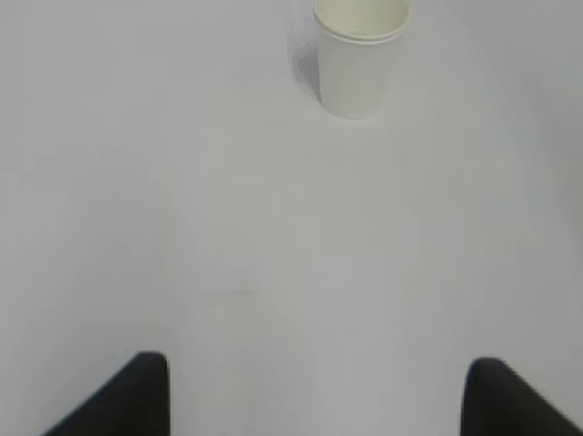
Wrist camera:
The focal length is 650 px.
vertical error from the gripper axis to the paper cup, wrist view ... up by 0.035m
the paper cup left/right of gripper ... right
